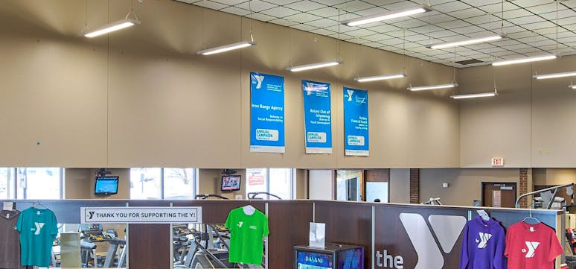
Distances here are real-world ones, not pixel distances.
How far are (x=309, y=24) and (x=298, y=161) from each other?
2.57 m

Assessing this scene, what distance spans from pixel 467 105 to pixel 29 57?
10931 mm

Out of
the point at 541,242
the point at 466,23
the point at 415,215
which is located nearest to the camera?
the point at 541,242

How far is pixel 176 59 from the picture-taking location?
10.0 meters

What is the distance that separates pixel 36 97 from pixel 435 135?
976cm

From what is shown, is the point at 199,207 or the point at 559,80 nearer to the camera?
the point at 199,207

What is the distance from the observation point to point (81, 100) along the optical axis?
8.87 meters

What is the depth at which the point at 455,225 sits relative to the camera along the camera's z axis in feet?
19.9

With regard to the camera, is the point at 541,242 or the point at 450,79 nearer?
the point at 541,242

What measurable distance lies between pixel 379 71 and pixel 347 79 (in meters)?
1.10

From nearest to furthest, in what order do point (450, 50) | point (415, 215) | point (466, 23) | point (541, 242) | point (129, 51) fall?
point (541, 242) → point (415, 215) → point (129, 51) → point (466, 23) → point (450, 50)

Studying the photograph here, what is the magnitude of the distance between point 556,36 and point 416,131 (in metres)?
3.69

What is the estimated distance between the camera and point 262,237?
286 inches

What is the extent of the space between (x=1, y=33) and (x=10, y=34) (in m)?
0.13

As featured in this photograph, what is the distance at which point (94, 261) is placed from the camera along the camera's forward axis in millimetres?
7230

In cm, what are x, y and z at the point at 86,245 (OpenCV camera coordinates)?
(-241, 133, 723)

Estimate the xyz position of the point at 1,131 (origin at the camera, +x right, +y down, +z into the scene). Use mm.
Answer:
(-3803, -33, 8073)

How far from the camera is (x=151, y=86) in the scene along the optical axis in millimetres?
9660

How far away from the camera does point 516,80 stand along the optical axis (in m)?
14.8

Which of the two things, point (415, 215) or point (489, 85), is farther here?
point (489, 85)

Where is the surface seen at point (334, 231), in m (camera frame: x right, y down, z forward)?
(0.55, 1.16, 7.29)

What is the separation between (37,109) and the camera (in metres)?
8.42

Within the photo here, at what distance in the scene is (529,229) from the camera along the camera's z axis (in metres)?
5.37
